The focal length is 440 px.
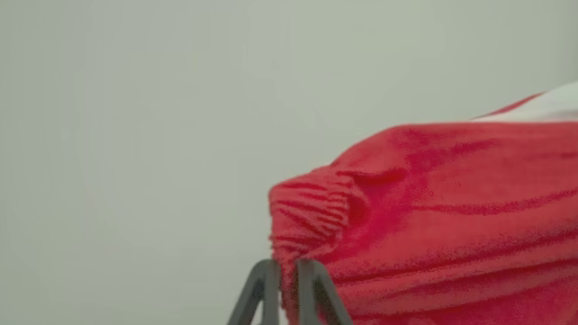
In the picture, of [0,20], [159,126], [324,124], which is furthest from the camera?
[324,124]

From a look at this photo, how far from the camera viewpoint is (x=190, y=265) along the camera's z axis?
2.149ft

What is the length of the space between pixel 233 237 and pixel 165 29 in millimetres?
308

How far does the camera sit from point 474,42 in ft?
2.80

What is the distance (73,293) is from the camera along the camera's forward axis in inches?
22.81

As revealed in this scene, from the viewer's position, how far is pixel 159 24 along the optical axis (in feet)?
1.96

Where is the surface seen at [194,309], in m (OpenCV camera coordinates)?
(-0.150, 0.231, 0.666)

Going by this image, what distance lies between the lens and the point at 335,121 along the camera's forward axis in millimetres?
743

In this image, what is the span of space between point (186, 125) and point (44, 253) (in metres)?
0.26

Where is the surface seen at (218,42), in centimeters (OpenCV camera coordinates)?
(-9.7, -16.2, 63.7)

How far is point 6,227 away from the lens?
53.9 cm

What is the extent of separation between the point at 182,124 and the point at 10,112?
0.21 m

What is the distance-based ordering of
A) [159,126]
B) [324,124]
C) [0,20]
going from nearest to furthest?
[0,20], [159,126], [324,124]

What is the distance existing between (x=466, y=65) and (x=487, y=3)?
11.5 centimetres

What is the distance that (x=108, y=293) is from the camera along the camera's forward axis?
602 mm

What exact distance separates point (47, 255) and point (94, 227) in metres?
0.07

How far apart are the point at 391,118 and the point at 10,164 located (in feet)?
1.92

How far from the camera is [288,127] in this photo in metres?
0.71

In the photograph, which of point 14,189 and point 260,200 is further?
point 260,200

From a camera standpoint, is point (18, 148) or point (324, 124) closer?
point (18, 148)

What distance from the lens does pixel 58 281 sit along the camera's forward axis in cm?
57.0

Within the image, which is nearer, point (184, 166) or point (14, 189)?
point (14, 189)

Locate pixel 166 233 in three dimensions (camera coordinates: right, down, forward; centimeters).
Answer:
(-18.0, 10.4, 63.4)
